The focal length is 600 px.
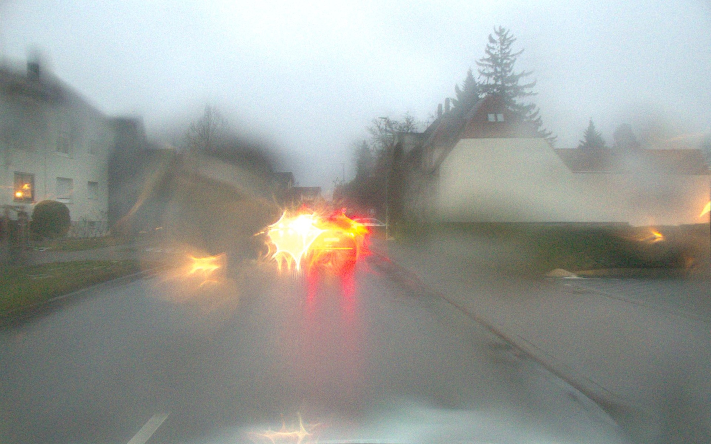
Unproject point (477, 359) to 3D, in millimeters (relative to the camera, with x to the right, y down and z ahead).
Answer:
(1335, 1548, 6875)

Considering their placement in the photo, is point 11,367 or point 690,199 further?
point 690,199

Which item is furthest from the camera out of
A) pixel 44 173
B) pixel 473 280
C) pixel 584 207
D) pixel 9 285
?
pixel 584 207

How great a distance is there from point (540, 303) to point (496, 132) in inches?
1322

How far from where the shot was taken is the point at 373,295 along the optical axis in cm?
1242

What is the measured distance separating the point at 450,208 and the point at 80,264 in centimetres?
2885

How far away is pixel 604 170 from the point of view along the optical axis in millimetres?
42400

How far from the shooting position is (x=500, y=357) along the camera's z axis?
7.12 m

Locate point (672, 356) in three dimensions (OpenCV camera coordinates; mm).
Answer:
(3364, 1428, 6467)

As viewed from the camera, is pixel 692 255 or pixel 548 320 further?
pixel 692 255

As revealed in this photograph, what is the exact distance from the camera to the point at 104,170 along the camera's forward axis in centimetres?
4230

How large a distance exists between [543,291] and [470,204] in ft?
101

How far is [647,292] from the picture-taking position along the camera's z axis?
433 inches

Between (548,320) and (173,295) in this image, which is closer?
(548,320)

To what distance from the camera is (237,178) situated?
51.2 m

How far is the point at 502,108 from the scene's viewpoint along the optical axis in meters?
44.0

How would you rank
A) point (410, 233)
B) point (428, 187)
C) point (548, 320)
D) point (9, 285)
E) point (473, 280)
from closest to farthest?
point (548, 320), point (9, 285), point (473, 280), point (410, 233), point (428, 187)

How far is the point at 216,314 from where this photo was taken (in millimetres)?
9725

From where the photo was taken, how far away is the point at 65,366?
6368 mm

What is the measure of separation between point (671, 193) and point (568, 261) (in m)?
32.2

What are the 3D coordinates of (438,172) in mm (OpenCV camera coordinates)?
(5498, -3092, 42551)

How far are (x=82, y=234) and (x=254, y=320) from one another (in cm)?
3451

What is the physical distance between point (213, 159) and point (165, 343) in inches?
1724
